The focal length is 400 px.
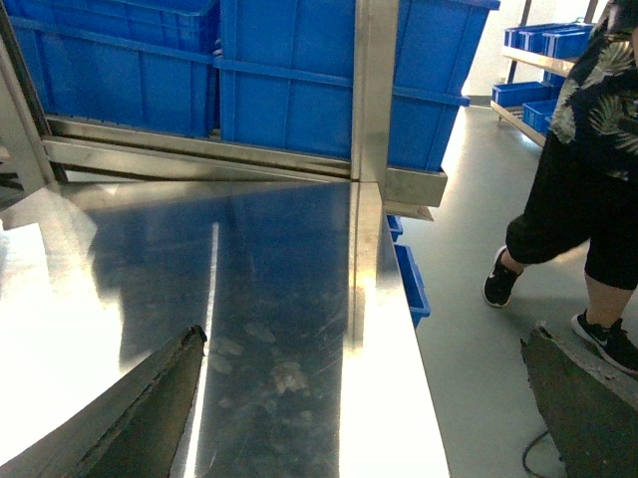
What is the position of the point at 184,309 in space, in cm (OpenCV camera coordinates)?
(-15.1, 6.6, 43.2)

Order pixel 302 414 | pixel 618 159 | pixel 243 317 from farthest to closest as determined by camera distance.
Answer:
pixel 618 159 > pixel 243 317 > pixel 302 414

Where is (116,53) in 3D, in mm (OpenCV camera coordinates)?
(-404, -380, 774)

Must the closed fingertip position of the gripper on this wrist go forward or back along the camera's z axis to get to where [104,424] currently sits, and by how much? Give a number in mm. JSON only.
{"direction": "back", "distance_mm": 32}

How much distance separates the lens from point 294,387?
0.34m

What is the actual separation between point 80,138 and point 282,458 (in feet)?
2.45

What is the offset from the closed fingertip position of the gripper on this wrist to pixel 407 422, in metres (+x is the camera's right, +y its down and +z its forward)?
(0.057, 0.115, 0.214)

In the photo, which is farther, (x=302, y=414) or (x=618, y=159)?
(x=618, y=159)

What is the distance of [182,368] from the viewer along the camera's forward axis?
3.61 inches

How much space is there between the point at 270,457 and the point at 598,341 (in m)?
1.64

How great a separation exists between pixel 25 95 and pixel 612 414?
0.90 meters

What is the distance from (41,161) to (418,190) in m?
0.72

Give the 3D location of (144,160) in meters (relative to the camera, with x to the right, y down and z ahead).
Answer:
(-0.340, -0.165, 0.753)

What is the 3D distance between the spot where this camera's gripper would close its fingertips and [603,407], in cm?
5.1

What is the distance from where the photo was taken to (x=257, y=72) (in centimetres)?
72.6

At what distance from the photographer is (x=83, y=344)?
1.260 ft

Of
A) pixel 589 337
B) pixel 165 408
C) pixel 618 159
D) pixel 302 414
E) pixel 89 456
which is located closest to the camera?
pixel 89 456

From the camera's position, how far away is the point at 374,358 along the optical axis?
1.224 feet

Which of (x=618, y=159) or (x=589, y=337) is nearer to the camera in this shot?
(x=618, y=159)

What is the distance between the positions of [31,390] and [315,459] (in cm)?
24.7

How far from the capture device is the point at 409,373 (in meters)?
0.36

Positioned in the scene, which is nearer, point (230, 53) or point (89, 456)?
point (89, 456)

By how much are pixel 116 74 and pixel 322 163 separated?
1.477ft

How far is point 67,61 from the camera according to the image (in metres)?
0.79

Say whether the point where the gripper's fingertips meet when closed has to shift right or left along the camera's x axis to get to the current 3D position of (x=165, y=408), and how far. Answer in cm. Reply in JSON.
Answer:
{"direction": "left", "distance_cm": 4.3}

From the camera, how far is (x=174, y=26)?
0.75 metres

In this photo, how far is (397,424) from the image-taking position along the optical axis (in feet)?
1.03
